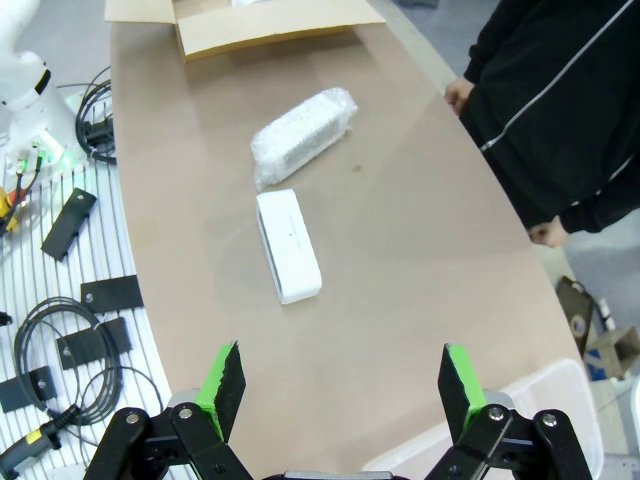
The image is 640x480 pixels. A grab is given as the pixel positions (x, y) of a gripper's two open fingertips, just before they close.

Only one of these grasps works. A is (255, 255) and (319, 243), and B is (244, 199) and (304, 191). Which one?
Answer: A

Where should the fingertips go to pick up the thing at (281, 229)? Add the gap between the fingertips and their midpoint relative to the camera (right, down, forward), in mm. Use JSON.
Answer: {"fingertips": [[261, 254], [313, 240]], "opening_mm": 68, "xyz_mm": [-40, 0, 450]}

